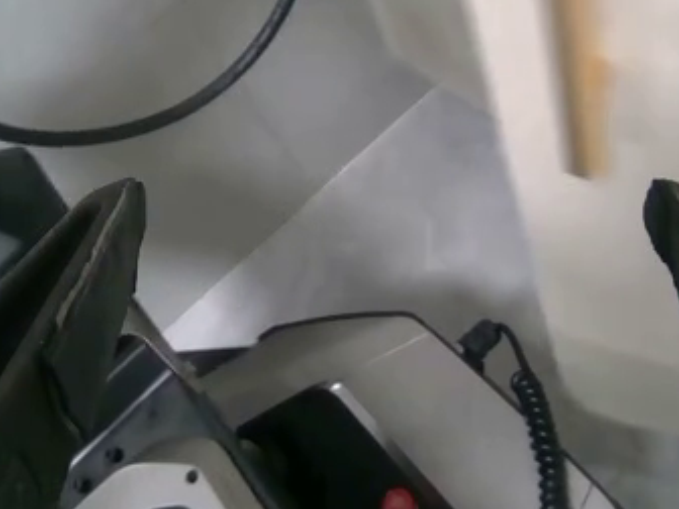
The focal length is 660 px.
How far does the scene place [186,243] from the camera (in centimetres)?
95.2

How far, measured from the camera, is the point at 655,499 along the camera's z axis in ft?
2.232

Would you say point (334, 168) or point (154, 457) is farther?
point (334, 168)

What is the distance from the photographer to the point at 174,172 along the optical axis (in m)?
0.848

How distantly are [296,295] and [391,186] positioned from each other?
21.9 cm

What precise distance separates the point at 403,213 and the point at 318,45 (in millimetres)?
286

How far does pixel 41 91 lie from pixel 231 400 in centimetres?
39.4

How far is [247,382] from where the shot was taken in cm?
76.2

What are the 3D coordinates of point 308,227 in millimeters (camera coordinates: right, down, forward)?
(-49, -44, 1043)

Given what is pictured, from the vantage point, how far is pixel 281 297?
101.6 cm

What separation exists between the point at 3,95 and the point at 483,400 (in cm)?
62.0

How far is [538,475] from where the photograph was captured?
0.722m

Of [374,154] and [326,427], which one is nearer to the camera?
[326,427]

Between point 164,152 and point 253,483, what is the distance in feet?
1.380

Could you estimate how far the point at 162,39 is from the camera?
0.702 meters

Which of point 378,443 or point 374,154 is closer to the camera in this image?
point 378,443

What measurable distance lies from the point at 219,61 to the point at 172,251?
31.0 centimetres

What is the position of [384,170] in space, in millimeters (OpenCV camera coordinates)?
(71, -130, 1014)

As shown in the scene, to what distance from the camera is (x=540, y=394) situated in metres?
0.751

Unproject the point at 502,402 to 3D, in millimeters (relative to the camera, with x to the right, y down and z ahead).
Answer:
(188, 171, 768)

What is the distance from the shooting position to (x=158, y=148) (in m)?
0.819
